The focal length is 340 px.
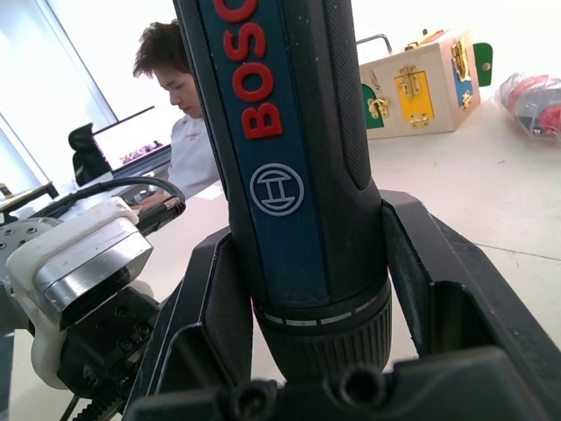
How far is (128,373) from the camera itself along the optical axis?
15.5 centimetres

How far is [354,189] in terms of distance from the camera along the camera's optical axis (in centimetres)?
7.2

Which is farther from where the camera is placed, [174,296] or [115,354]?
[115,354]

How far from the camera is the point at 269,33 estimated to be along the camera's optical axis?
0.06 m

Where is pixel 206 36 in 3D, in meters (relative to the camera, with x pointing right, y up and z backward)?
(-0.014, 0.033, -0.066)

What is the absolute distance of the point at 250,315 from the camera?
86 mm

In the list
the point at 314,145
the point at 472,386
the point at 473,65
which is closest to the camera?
the point at 472,386

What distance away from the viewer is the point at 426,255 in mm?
61

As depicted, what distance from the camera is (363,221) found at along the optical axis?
75 millimetres

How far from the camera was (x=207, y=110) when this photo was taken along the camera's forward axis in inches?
2.80

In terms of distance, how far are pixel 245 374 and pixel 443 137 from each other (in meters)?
0.54

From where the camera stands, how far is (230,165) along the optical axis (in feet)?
0.24

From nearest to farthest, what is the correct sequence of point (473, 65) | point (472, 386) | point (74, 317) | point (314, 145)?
point (472, 386), point (314, 145), point (74, 317), point (473, 65)

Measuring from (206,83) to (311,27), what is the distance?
2.3 cm

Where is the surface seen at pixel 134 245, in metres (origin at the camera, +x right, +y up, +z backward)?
(-0.056, -0.014, -0.132)

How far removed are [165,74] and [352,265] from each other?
1.01m

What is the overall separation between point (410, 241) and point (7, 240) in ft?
0.71

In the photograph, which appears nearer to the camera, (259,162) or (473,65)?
(259,162)

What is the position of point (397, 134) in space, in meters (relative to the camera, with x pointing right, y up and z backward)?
(0.191, 0.121, -0.562)

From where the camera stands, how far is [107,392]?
0.16 meters

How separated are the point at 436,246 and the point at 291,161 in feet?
0.10

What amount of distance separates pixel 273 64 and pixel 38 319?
0.467 feet
